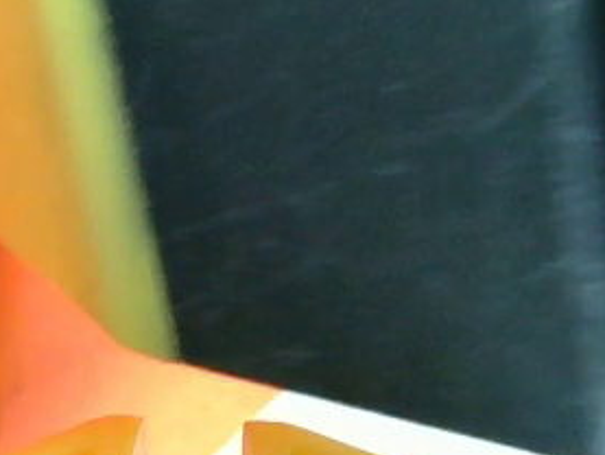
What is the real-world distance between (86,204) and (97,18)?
0.014 meters

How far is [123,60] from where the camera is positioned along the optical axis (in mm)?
59

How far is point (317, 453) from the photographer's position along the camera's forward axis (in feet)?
0.277

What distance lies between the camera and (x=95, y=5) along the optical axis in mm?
58

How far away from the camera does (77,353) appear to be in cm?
11.5

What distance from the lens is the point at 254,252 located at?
0.061 metres

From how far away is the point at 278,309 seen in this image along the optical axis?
63 millimetres

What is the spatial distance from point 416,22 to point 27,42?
1.16 inches

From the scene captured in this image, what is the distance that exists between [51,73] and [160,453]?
0.260 ft

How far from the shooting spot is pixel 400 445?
171 mm

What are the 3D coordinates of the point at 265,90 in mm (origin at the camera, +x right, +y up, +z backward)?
(-3, 9, -56)

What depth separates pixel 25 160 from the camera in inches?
2.79

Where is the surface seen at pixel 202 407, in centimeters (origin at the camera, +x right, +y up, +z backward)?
(-1.5, -2.7, -13.2)

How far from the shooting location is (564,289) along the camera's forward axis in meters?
0.057

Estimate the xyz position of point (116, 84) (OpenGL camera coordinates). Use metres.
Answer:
(-0.013, 0.010, -0.060)

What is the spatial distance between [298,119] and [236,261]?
0.039 ft

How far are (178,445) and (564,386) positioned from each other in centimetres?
8.1
